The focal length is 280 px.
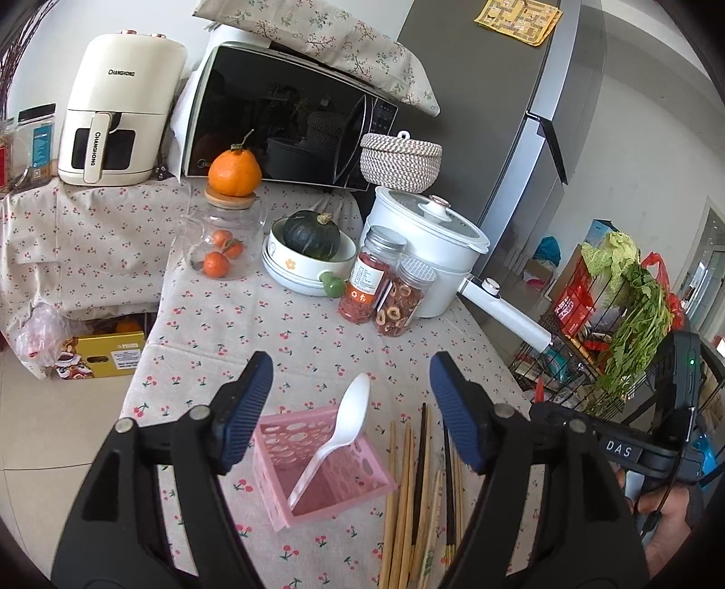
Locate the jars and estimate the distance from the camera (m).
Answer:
[390,292], 0.413 m

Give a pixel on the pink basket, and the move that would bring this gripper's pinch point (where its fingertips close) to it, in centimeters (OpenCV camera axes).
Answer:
(277,435), offset (-5.2, 7.3, 4.4)

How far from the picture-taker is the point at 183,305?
1.084 ft

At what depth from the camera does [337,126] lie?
0.529 metres

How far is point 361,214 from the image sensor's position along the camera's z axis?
80.0 centimetres

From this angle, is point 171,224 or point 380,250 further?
point 171,224

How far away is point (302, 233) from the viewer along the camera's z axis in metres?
0.425

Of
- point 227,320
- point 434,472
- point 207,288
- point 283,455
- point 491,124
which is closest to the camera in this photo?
point 283,455

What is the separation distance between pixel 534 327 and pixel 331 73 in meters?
0.613

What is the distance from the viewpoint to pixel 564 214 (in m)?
2.047

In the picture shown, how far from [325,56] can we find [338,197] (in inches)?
14.94

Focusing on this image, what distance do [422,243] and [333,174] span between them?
12.32 inches

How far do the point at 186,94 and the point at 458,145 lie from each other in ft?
2.192

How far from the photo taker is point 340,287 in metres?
0.389

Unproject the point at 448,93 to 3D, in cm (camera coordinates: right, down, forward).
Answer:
(28.7, -55.9, 63.3)

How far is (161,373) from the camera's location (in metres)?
0.241

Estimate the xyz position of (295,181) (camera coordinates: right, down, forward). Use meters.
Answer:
(-0.116, -0.221, 0.561)

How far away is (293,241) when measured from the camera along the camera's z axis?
0.428 metres

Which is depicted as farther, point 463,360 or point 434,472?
point 463,360

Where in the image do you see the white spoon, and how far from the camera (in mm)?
(338,437), 161 mm
